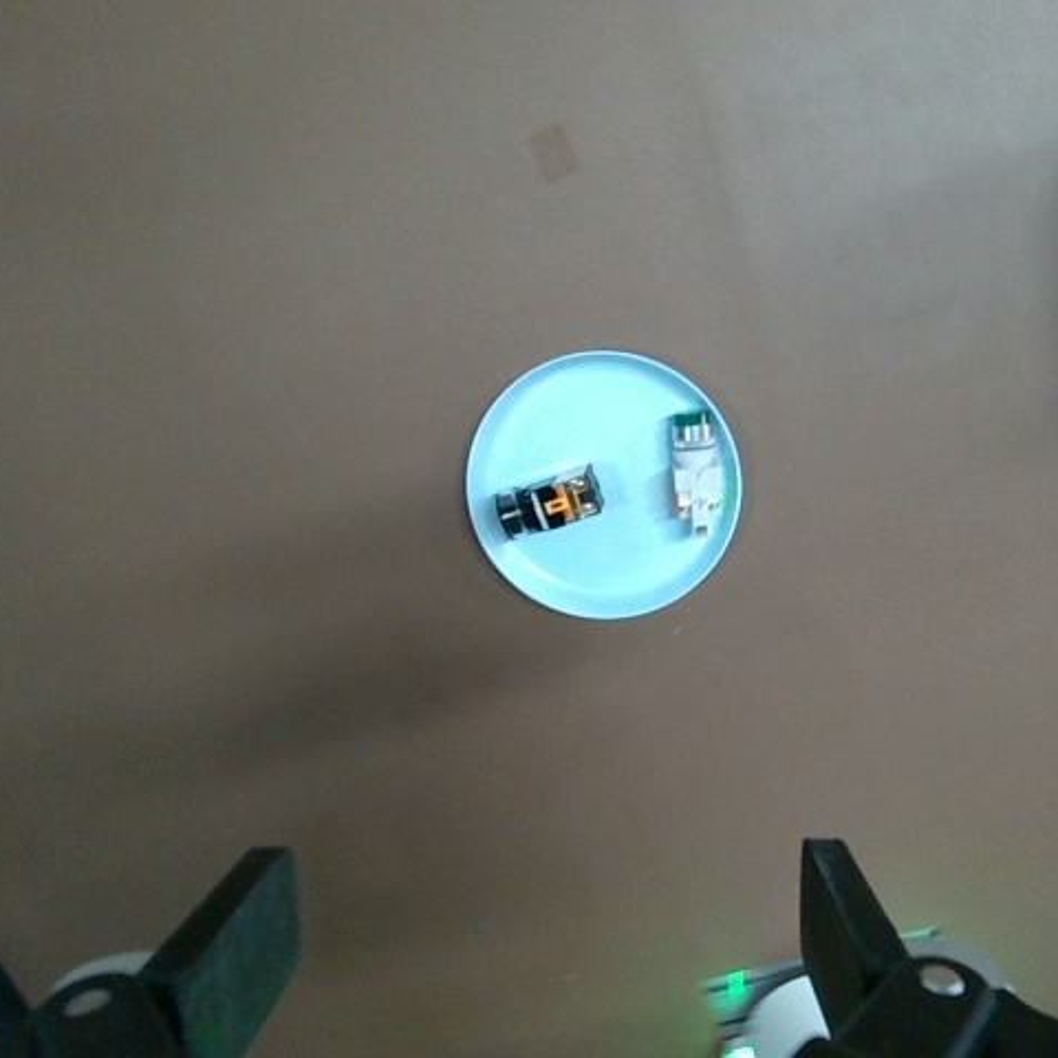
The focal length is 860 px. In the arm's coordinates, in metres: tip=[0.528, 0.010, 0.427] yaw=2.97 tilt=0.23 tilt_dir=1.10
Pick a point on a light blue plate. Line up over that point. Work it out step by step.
Light blue plate: at (598, 408)
Where the gripper would land: (634, 437)
Offset right in the picture ≈ -0.025 m
Offset up in the picture ≈ 0.019 m
Picture right, in the arm's axes = (cos(yaw), sin(yaw)) = (cos(2.97), sin(2.97)) = (-0.985, 0.171)
Picture up, in the arm's axes = (-sin(yaw), cos(yaw)) = (-0.171, -0.985)
Move = offset right × picture right + offset up × picture up = -0.025 × (-0.985, 0.171) + 0.019 × (-0.171, -0.985) = (0.021, -0.023) m
New position = tip + move = (0.528, 0.010) + (0.021, -0.023) = (0.549, -0.013) m
Length of the move = √(0.021² + (-0.023)²) = 0.031 m
Lined up already (within 0.02 m)? 0.031 ≥ 0.02, so no
